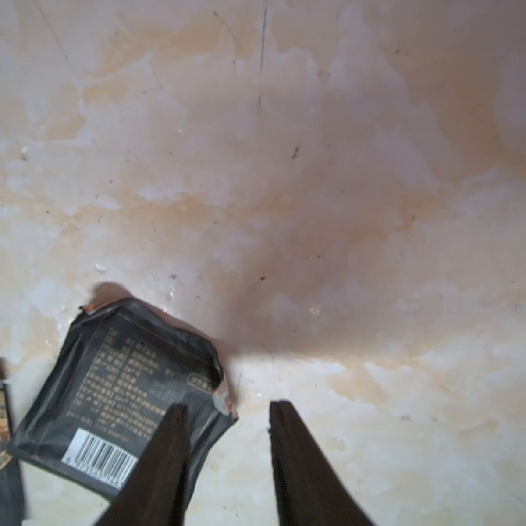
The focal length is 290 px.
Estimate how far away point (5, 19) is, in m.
0.095
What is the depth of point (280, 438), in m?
0.082
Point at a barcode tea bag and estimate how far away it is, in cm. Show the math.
Location: (122, 400)
Endpoints: (92, 491), (176, 327)
Apparent size = sqrt((176 - 92)**2 + (491 - 327)**2) = 184 px
Actual size ~ 8.4 cm
Depth = focal length * actual size / apparent size = 290 * 8.4 / 184 = 13.2 cm
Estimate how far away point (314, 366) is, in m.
0.126
